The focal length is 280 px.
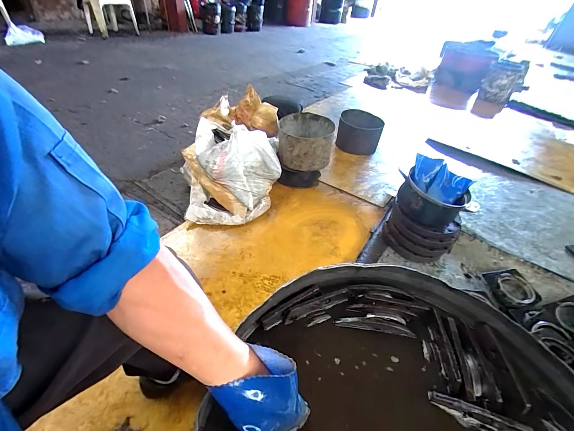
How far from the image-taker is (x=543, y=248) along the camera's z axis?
48.48 inches

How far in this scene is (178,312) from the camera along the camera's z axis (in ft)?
1.08

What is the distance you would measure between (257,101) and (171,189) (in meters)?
0.61

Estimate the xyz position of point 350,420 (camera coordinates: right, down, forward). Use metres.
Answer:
(0.097, 0.312, 0.429)

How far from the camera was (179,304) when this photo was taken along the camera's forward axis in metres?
0.33

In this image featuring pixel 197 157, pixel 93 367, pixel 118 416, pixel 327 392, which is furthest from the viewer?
pixel 197 157

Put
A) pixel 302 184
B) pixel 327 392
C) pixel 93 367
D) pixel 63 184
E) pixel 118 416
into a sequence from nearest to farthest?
1. pixel 63 184
2. pixel 93 367
3. pixel 327 392
4. pixel 118 416
5. pixel 302 184

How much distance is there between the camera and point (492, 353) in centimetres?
50.5

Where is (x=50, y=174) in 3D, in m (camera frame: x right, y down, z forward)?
(-0.197, -0.035, 0.235)

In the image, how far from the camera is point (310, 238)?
123.4cm

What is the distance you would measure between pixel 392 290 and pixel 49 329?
564 millimetres

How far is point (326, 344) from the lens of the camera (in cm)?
50.8

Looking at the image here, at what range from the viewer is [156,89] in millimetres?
2154

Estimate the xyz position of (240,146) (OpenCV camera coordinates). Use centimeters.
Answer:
(-21.1, -31.4, 127.0)

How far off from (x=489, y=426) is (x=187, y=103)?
221.5 cm

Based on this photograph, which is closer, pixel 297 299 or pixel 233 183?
pixel 297 299

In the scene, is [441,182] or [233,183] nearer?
[441,182]

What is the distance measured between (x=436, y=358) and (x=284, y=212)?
0.93 meters

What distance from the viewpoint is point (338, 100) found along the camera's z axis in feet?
7.81

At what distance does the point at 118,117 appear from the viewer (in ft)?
6.15

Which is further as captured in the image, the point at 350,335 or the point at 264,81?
the point at 264,81

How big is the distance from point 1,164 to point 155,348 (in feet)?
0.79

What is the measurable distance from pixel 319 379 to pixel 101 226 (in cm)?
39.7
